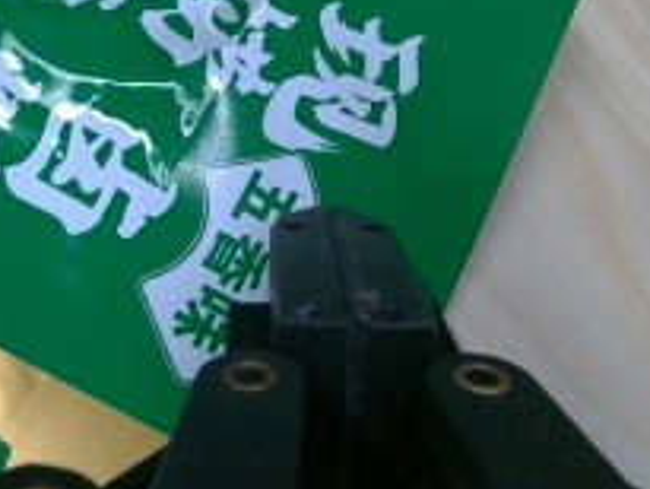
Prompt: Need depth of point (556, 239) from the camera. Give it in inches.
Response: 4.9 in.

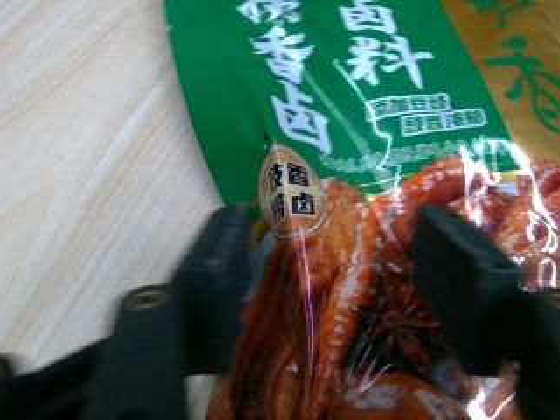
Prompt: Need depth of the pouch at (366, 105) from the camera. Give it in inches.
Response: 3.8 in.

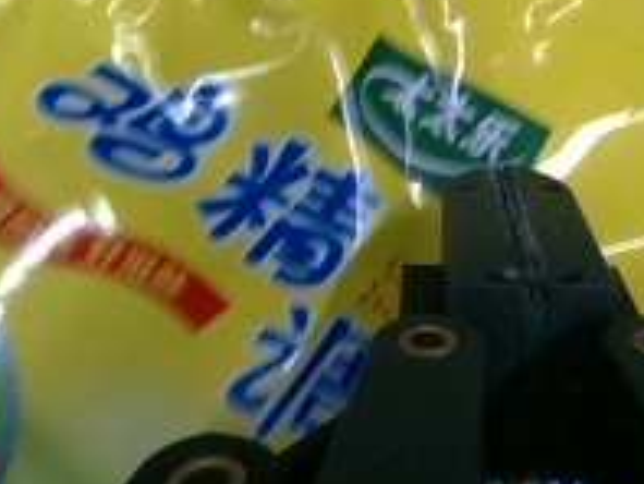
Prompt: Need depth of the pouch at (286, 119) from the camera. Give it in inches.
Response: 3.8 in.

